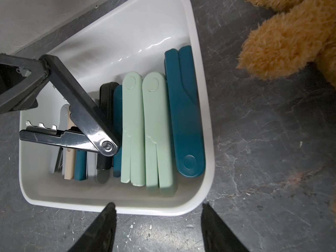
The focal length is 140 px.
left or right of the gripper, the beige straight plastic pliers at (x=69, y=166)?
left
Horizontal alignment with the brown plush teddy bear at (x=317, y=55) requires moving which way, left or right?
right
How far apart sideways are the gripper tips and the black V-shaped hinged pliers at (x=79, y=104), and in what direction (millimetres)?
101 to the left
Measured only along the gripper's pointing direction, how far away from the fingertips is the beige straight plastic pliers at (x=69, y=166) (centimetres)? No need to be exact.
14
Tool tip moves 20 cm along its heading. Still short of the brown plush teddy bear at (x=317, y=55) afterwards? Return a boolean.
False
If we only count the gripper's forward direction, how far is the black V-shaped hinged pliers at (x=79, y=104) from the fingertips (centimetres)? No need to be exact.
11
